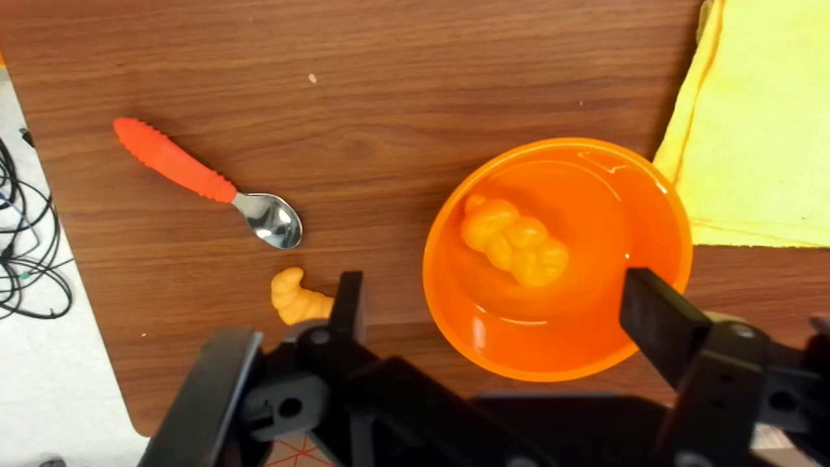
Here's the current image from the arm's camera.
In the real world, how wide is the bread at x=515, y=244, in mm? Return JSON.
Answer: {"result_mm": 41}
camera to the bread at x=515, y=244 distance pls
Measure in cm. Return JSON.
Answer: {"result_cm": 31.3}
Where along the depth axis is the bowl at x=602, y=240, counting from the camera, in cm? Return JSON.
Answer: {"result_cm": 32.8}
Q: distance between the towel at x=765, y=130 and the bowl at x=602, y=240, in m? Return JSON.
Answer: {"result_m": 0.117}
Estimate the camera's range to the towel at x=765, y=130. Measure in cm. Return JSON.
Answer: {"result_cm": 29.7}
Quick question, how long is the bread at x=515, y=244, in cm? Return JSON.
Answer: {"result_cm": 8.0}
